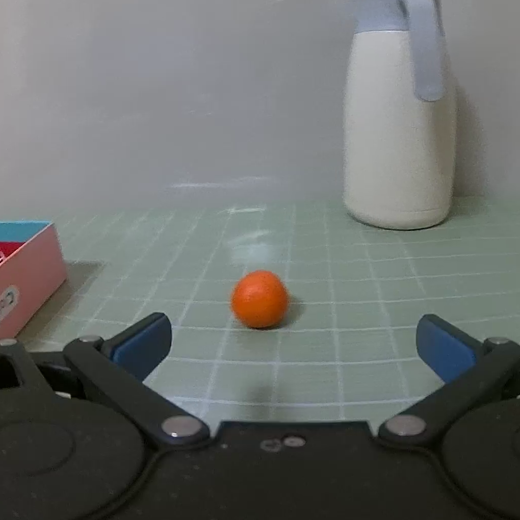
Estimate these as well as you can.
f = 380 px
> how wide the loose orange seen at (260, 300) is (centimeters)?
3.9 centimeters
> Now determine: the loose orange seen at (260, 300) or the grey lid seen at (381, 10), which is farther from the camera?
the grey lid
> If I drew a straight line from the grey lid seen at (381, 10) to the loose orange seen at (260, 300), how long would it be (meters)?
0.295 meters
